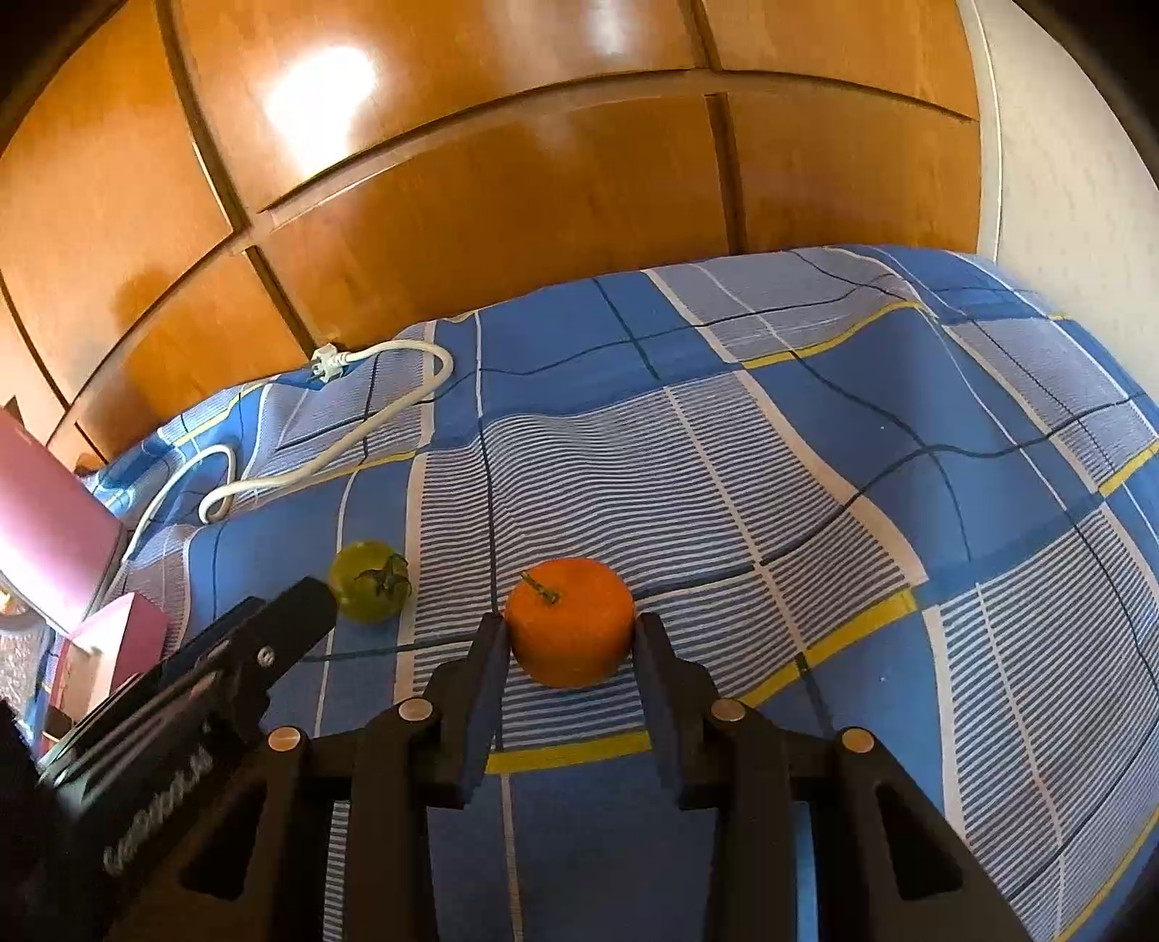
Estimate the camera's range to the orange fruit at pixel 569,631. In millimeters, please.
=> 107 millimeters
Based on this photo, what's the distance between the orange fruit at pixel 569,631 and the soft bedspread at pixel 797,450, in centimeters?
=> 12.5 centimeters
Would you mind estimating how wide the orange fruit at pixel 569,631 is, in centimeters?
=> 3.4 centimeters
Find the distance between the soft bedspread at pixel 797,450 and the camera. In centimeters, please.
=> 16.8 centimeters
